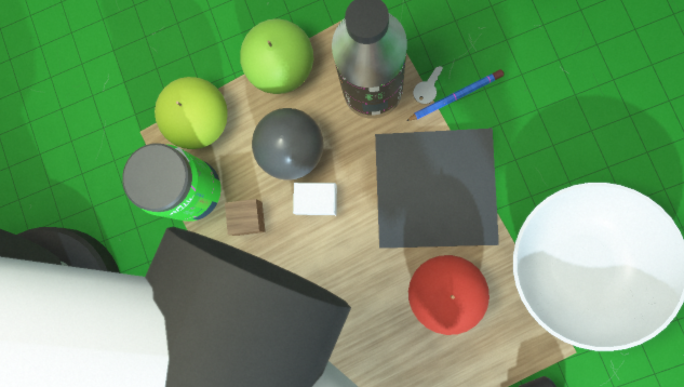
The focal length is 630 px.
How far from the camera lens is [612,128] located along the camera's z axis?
0.595 metres

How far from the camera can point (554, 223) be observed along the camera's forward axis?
577 mm

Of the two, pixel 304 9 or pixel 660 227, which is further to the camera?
pixel 304 9

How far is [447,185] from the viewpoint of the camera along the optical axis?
59.5 cm

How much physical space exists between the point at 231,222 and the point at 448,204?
8.03 inches

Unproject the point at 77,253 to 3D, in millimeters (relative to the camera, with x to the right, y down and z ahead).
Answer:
(-253, 57, 582)

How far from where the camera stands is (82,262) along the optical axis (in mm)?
581

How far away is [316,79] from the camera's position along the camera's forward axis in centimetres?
61.9

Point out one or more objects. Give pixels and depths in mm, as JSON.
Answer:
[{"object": "block", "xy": [314, 198], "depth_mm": 584}, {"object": "key", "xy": [427, 88], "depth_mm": 607}, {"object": "ball", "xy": [287, 144], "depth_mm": 547}, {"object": "bowl", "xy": [601, 266], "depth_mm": 578}]

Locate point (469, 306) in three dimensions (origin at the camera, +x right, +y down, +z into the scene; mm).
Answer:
(105, 94, 526)

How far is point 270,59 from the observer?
0.559 metres

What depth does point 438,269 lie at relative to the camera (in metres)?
0.536

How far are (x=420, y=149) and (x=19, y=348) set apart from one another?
0.422 m

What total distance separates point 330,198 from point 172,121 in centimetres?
16.1

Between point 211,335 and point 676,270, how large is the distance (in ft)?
1.403

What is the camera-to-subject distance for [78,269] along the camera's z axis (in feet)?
0.958
